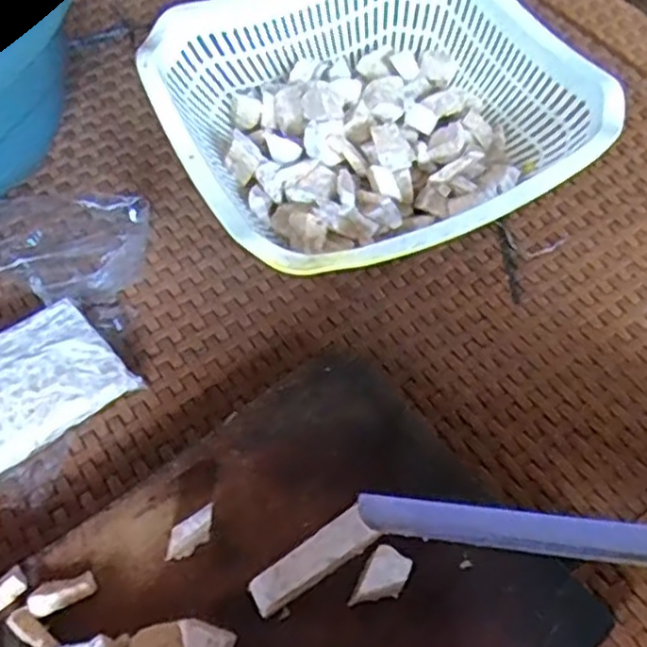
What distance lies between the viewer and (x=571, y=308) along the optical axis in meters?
0.508

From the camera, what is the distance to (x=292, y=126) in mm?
567

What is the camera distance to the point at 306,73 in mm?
594

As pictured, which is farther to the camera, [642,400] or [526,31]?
[526,31]

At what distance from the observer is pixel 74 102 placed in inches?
25.74

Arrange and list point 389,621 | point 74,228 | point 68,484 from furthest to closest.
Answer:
point 74,228 > point 68,484 > point 389,621

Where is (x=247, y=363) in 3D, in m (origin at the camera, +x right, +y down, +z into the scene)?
(-0.051, 0.027, 0.502)

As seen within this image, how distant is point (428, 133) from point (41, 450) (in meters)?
0.345

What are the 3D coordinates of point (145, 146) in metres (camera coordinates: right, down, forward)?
(-0.147, -0.146, 0.619)

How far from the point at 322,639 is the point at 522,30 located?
17.81 inches

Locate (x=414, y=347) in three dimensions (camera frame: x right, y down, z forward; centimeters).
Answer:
(6.2, 1.6, 50.2)

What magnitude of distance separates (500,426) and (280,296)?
0.178 metres

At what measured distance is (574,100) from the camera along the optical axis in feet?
1.703

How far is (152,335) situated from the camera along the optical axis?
20.50 inches

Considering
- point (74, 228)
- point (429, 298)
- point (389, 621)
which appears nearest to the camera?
point (389, 621)

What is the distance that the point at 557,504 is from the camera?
438 millimetres

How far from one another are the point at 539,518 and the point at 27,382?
0.317 metres

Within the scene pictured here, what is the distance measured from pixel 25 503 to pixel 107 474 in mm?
49

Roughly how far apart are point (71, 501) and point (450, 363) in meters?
0.256

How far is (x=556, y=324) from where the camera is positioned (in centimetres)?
50.2

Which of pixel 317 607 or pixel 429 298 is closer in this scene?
pixel 317 607

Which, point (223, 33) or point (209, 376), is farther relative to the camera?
point (223, 33)

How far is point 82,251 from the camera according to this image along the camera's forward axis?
0.561 meters
